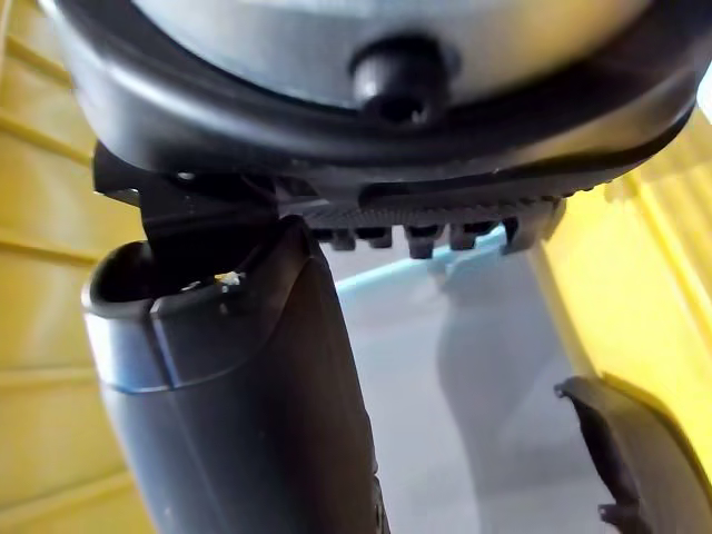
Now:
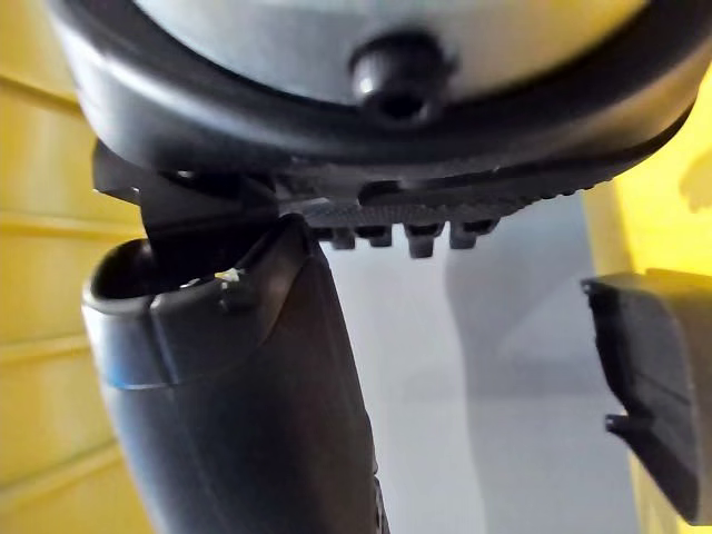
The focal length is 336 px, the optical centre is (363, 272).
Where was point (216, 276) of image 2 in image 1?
on the gripper
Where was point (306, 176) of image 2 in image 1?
on the gripper
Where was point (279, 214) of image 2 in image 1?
on the gripper
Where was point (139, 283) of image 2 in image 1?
on the gripper
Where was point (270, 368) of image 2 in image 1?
on the gripper
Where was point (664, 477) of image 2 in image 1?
out of view
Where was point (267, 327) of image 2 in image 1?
on the gripper
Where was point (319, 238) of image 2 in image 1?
on the gripper
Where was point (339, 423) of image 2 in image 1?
on the gripper
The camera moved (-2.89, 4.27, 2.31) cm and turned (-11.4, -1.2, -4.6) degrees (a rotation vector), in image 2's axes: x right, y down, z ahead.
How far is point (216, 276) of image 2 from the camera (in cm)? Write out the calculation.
Match in image 1: it moves with the camera, so can't triangulate
Depth ~ 5.8 cm
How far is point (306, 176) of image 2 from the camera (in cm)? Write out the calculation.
Match in image 1: it moves with the camera, so can't triangulate
Depth ~ 6.4 cm
